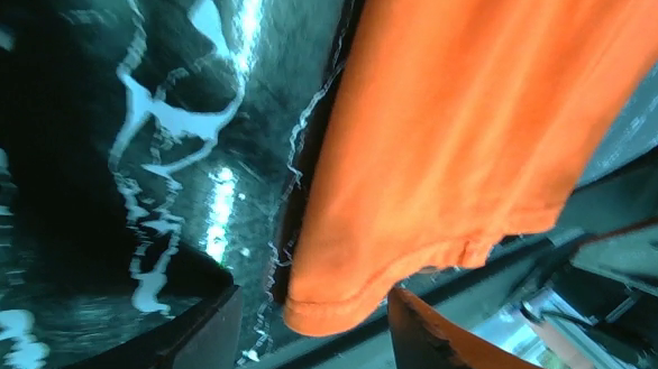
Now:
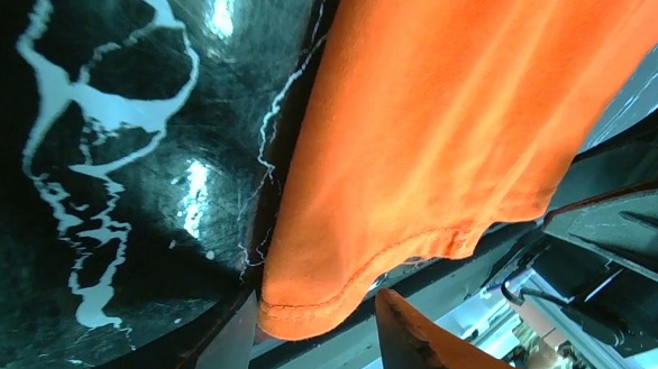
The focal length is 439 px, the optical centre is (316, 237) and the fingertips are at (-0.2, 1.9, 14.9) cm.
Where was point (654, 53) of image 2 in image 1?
[654, 76]
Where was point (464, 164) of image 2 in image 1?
[471, 176]
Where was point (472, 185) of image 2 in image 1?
[479, 196]
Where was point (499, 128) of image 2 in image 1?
[500, 143]
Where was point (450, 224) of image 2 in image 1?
[461, 234]
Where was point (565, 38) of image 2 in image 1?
[555, 61]
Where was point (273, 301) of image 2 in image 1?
[299, 298]
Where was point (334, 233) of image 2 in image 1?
[353, 235]
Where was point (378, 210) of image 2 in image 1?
[394, 217]
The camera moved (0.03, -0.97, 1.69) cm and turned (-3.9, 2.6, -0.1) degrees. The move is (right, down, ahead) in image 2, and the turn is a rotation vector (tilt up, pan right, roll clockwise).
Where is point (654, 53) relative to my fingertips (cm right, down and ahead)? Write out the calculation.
In image 1: (654, 76)
Lens distortion: small
With the camera's turn undone = (654, 76) rotated by (3.9, -2.6, 0.1) degrees = (632, 48)
Disparity in x = 632 - 654 = -22 px
Pixels from centre = 632 - 316 = 316 px
Depth = (focal length * move right - pixels from centre * move ahead) / disparity = (439 * 0.03 - 316 * 1.69) / (-22) = (13.17 - 534.04) / (-22) = -520.87 / (-22) = 23.7 cm
Right of the camera: about 18.5 cm
Down from the camera: about -10.1 cm
Offset = (right, down, depth) - fingertips = (18.5, -10.1, 23.7) - (-0.2, 1.9, 14.9) = (18.7, -12.0, 8.8) cm
Between the fingers? no
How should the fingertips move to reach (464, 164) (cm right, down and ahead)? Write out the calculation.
In image 1: (471, 176)
Lens distortion: small
With the camera's turn undone = (471, 176) rotated by (3.9, -2.6, 0.1) degrees = (451, 147)
Disparity in y = 147 - 164 = -17 px
Pixels from centre = 147 - 237 = -90 px
Depth = (focal length * move down - pixels from centre * move ahead) / disparity = (439 * (-0.97) - (-90) * 1.69) / (-17) = (-425.83 - (-152.1)) / (-17) = -273.73 / (-17) = 16.1 cm
Right of the camera = (x - centre x) * depth / focal length = (464 - 316) * 16.1 / 439 = 5.4 cm
Down from the camera = (y - centre y) * depth / focal length = (164 - 237) * 16.1 / 439 = -2.7 cm
Offset = (right, down, depth) - fingertips = (5.4, -2.7, 16.1) - (-0.2, 1.9, 14.9) = (5.6, -4.6, 1.2) cm
Between the fingers? no
